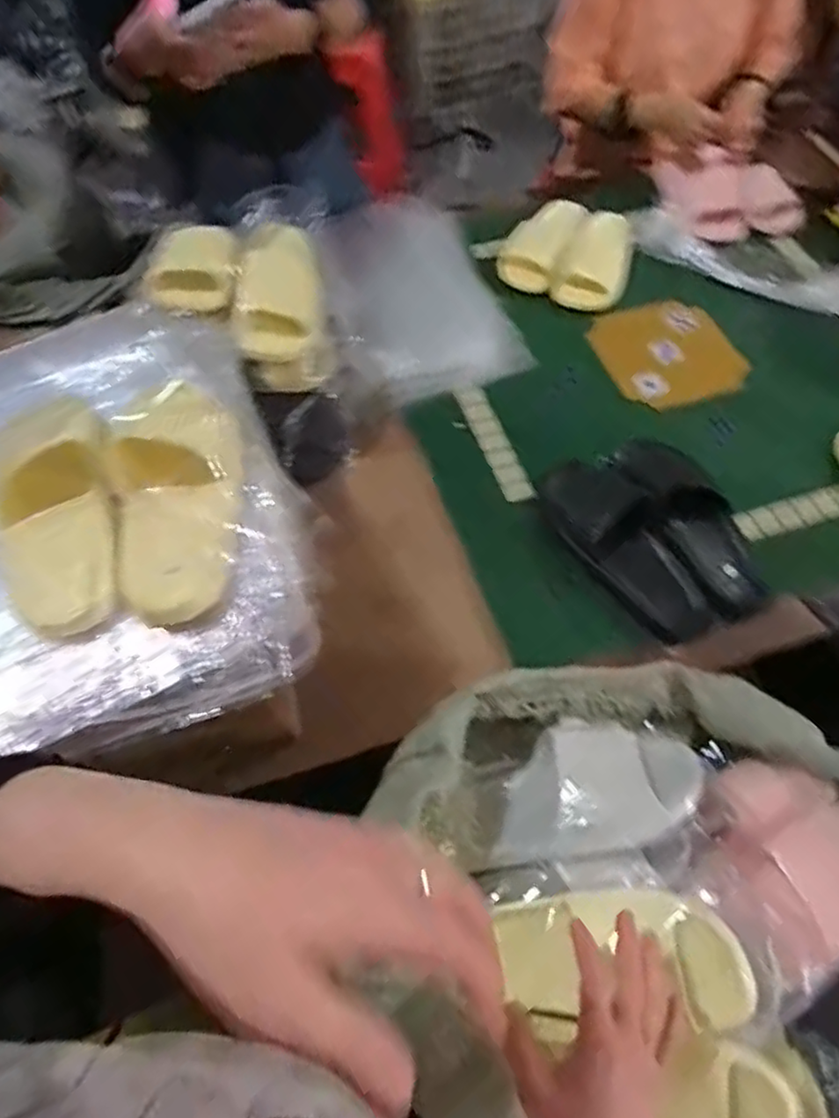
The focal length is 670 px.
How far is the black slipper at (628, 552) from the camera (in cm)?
88.7
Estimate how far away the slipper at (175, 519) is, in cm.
60.3
